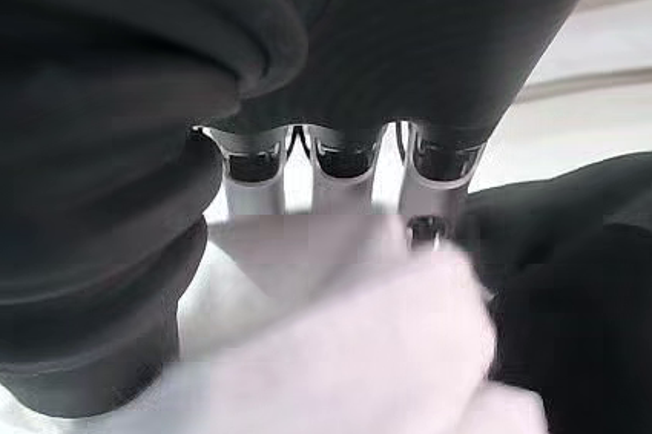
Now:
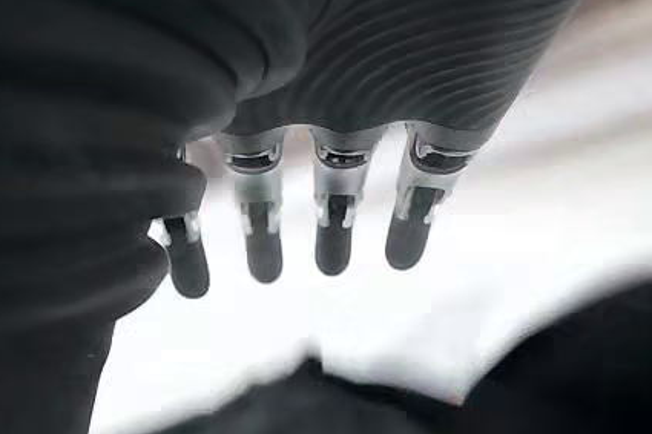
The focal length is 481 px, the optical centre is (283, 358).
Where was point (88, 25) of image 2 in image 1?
on the gripper
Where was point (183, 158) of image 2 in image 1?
on the gripper
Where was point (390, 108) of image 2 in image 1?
on the gripper
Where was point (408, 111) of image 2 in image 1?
on the gripper
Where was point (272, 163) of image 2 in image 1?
on the gripper
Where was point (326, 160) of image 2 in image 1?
on the gripper
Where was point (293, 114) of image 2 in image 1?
on the gripper
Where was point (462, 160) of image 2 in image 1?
on the gripper
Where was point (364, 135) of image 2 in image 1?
on the gripper
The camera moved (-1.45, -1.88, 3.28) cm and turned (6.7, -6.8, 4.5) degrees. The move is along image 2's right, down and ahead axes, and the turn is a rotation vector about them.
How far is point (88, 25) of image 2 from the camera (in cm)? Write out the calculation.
Match in image 1: it moves with the camera, so can't triangulate
Depth ≈ 4.7 cm
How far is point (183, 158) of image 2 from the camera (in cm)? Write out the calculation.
Match in image 1: it moves with the camera, so can't triangulate
Depth ≈ 7.5 cm
